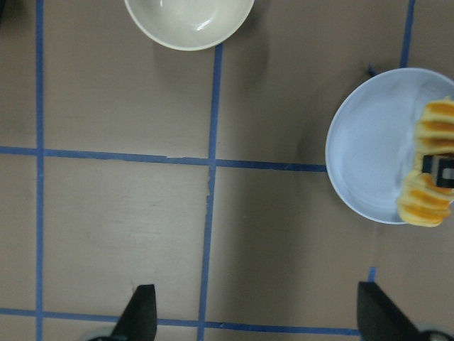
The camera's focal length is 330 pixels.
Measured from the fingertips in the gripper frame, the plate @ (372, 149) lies 185 mm right, 57 mm up and 297 mm forward.
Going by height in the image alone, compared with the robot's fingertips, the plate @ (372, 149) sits higher.
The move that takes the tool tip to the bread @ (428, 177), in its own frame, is 231 mm right, 24 mm up and 244 mm forward.
